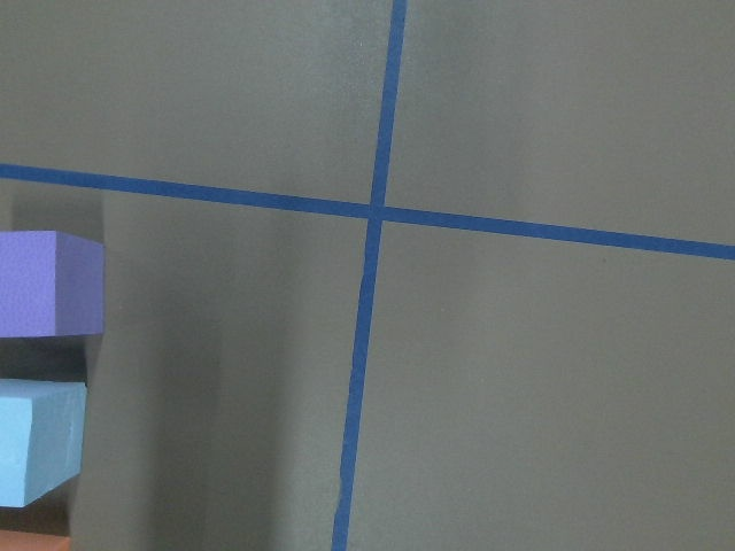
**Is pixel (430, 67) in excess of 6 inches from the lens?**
Yes.

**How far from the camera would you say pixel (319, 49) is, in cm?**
37.9 centimeters.

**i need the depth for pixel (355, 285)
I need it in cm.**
37.1 centimeters.

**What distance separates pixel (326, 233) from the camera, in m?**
0.372 meters.

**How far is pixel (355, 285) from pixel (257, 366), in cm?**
8.8 centimeters.

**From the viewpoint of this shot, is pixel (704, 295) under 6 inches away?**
No.

